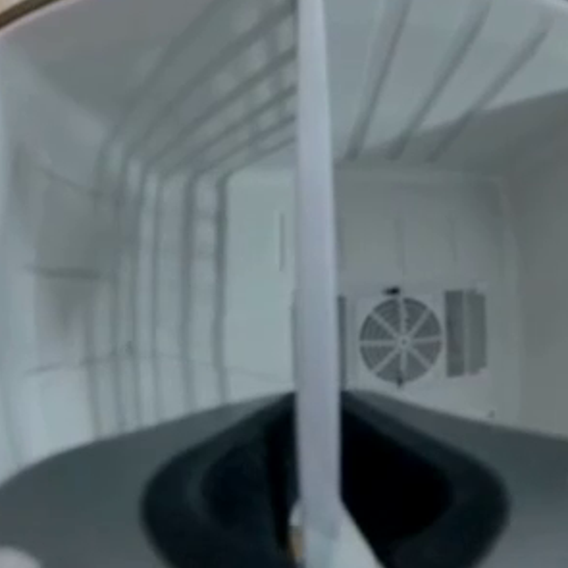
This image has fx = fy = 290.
the round fan grille aperture needed: 81 millimeters.
the round fan grille distance from viewpoint: 263 millimeters.
